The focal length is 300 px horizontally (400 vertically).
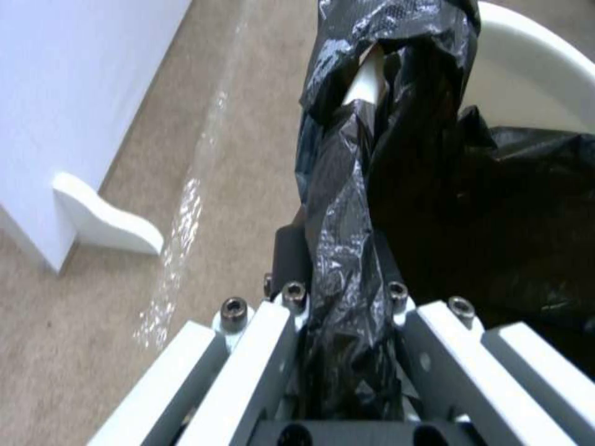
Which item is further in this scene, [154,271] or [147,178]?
[147,178]

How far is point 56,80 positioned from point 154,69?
29.3cm

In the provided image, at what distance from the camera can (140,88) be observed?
0.65 meters

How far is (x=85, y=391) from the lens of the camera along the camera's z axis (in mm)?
421

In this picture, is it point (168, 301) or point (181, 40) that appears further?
point (181, 40)

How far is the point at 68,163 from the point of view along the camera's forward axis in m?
0.46

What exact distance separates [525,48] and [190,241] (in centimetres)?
50.4

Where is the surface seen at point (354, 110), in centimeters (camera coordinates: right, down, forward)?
(2.0, -2.9, 10.7)

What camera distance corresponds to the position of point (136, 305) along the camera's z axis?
485 millimetres

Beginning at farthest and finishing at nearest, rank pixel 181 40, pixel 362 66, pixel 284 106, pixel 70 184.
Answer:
1. pixel 181 40
2. pixel 284 106
3. pixel 70 184
4. pixel 362 66

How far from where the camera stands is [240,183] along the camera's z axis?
623 millimetres

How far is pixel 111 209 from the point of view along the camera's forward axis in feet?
1.60

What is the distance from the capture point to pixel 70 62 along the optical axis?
0.45 meters

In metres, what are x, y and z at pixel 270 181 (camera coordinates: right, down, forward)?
(-0.056, -0.062, 0.634)

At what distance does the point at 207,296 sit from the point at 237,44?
574mm

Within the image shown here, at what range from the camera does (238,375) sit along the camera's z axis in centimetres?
7.0

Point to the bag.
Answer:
(347, 248)

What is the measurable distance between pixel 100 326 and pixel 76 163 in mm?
197
